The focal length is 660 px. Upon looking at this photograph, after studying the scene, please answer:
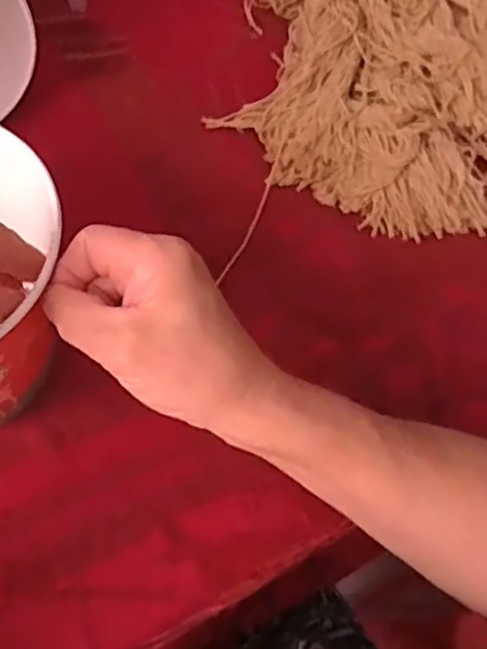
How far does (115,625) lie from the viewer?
0.365 meters

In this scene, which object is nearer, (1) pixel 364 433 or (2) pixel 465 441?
(1) pixel 364 433

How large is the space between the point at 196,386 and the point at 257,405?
28mm

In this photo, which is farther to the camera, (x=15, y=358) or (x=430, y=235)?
(x=430, y=235)

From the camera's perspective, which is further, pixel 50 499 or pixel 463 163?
pixel 463 163

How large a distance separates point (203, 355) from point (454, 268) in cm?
26.8

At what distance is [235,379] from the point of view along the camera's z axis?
0.963ft

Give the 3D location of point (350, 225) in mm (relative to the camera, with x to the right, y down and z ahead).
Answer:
(75, -74, 506)

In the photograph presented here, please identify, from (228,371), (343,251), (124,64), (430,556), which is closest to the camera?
(228,371)

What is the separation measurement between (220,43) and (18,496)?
0.430 metres

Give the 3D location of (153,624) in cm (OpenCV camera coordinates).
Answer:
(-5.1, 16.3, 36.9)

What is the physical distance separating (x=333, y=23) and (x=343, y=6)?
1.6cm

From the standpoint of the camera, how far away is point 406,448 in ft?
1.103

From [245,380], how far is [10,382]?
142 mm

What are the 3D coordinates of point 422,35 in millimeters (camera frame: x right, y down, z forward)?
(130, -218, 517)

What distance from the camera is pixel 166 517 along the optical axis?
1.265 ft

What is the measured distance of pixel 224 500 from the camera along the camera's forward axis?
0.390 meters

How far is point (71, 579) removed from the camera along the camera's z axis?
0.368 meters

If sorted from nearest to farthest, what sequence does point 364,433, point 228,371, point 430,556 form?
point 228,371 < point 364,433 < point 430,556

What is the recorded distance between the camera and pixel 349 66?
1.671 ft

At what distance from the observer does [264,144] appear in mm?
528

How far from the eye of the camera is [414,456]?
335 millimetres

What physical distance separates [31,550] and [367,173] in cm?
34.8
